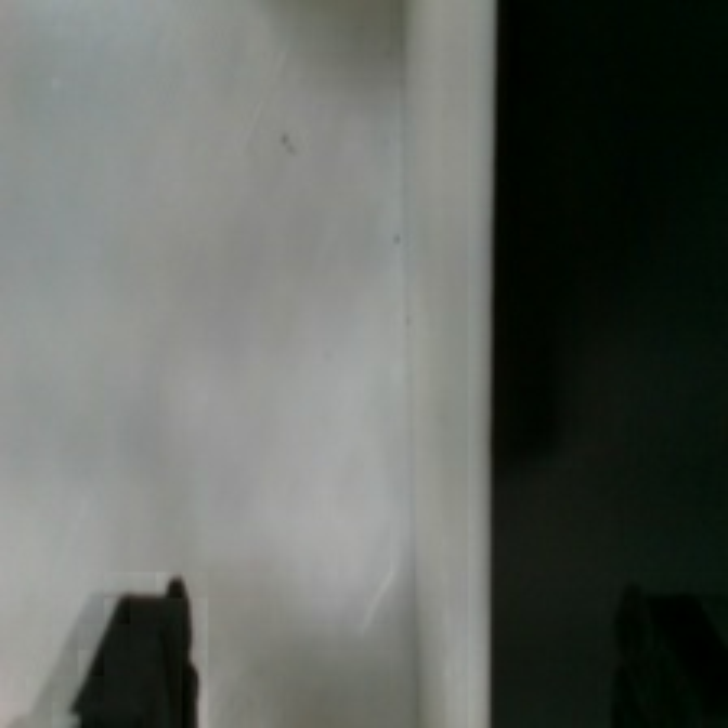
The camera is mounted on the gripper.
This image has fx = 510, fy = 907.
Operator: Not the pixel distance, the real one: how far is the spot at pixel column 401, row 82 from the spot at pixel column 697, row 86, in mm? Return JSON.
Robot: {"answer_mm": 54}
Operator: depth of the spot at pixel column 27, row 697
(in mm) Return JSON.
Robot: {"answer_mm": 100}
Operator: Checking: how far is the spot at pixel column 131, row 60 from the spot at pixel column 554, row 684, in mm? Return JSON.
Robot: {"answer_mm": 99}
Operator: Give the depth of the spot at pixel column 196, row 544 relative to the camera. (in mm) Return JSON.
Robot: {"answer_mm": 98}
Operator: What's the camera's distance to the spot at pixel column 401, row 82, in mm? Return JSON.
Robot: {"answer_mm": 86}
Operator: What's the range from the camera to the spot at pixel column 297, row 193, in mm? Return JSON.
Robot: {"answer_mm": 88}
